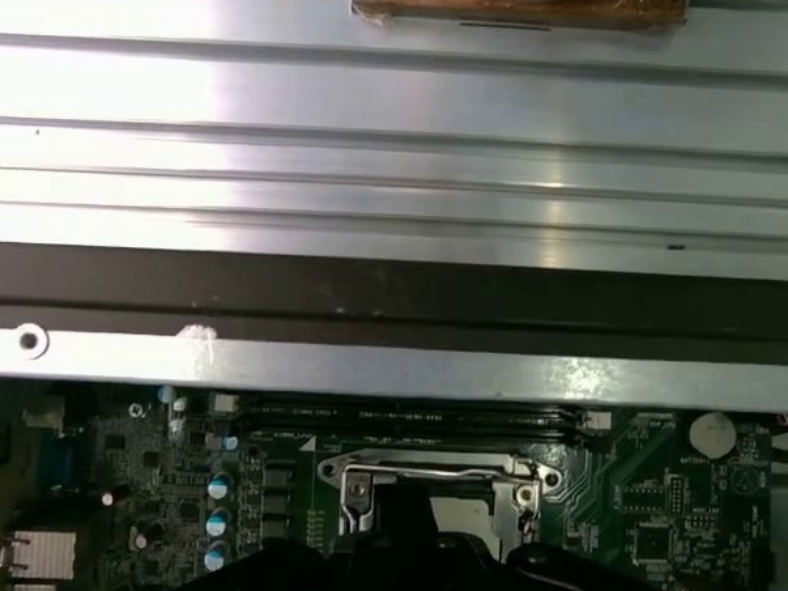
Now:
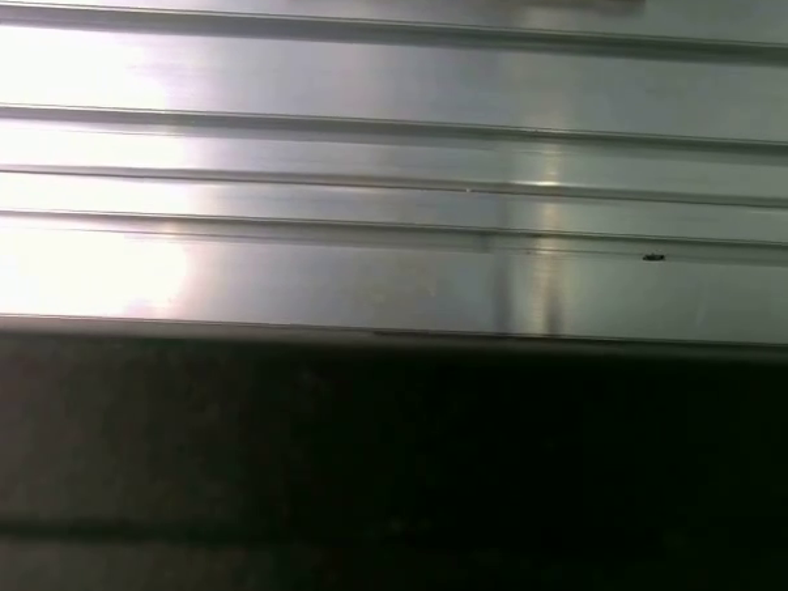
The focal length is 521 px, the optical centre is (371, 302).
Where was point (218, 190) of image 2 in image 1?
[319, 192]
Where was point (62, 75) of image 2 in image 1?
[192, 98]
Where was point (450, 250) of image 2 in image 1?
[508, 242]
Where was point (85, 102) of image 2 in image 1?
[211, 120]
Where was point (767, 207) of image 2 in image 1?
[769, 207]
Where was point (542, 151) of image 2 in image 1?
[585, 161]
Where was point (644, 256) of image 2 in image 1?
[668, 246]
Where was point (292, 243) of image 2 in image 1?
[379, 236]
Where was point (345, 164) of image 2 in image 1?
[423, 171]
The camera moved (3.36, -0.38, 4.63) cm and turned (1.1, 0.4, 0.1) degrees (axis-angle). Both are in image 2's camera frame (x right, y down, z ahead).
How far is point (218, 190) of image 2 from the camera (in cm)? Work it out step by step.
Same point in image 1: (319, 192)
Lens distortion: small
Without the rotation = (319, 192) rotated by (-1.1, -0.4, -0.1) degrees = (315, 202)
Parallax in x = 315 − 218 = 97 px
Pixels from centre = 315 − 371 = -56 px
Depth = (focal length × move right − pixels from centre × move ahead) ÷ parallax = (521 × 3.36 − (-56) × 4.63) ÷ 97 = (1750.56 − (-259.28)) ÷ 97 = 2009.84 ÷ 97 = 20.7 cm
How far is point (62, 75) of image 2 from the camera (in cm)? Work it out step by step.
Same point in image 1: (192, 98)
Lens distortion: small
Without the rotation = (192, 98) rotated by (-1.1, -0.4, -0.1) degrees = (189, 109)
Parallax in x = 189 − 62 = 127 px
Pixels from centre = 189 − 371 = -182 px
Depth = (focal length × move right − pixels from centre × move ahead) ÷ parallax = (521 × 3.36 − (-182) × 4.63) ÷ 127 = (1750.56 − (-842.66)) ÷ 127 = 2593.22 ÷ 127 = 20.4 cm
